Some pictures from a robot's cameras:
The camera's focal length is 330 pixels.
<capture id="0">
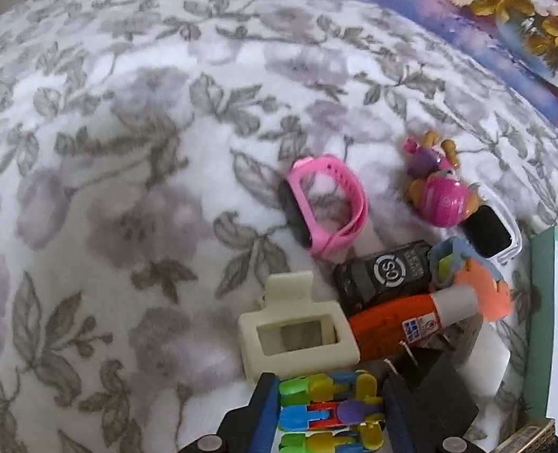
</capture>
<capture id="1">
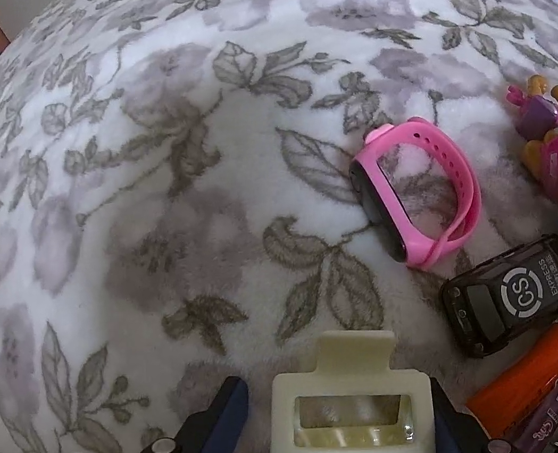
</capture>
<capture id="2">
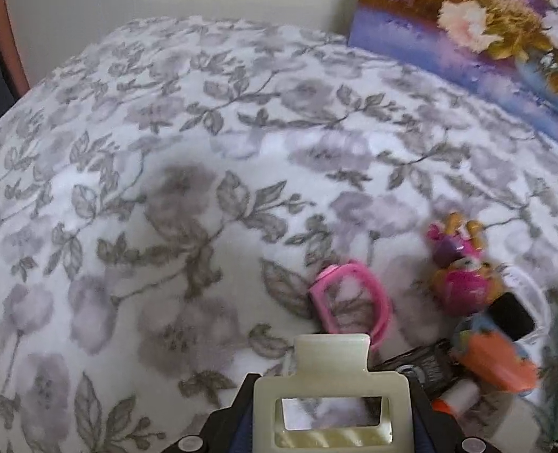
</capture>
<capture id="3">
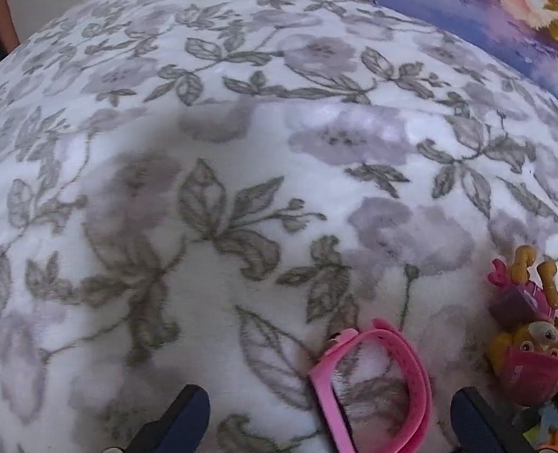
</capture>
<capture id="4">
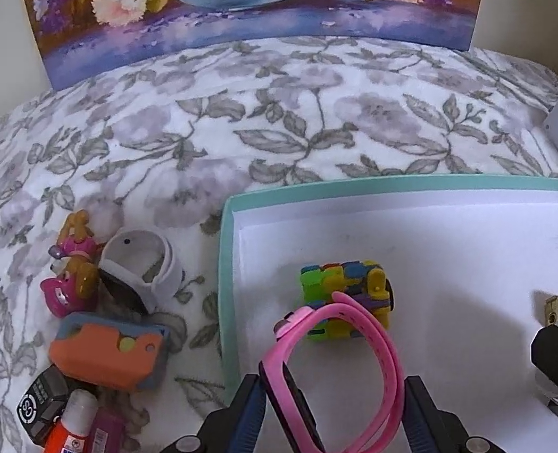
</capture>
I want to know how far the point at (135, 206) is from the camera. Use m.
approximately 0.231 m
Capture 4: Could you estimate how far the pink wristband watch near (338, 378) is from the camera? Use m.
approximately 0.152 m
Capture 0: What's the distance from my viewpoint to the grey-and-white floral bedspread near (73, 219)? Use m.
approximately 0.174 m
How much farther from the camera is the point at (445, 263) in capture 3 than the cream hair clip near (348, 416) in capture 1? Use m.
0.069 m
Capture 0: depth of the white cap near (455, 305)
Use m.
approximately 0.142 m
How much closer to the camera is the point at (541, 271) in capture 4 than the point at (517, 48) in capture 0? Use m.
0.151 m
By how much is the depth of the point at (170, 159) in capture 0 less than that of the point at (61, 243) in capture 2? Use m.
0.040 m
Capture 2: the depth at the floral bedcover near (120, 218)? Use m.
approximately 0.253 m
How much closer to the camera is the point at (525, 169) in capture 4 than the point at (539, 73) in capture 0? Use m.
0.099 m
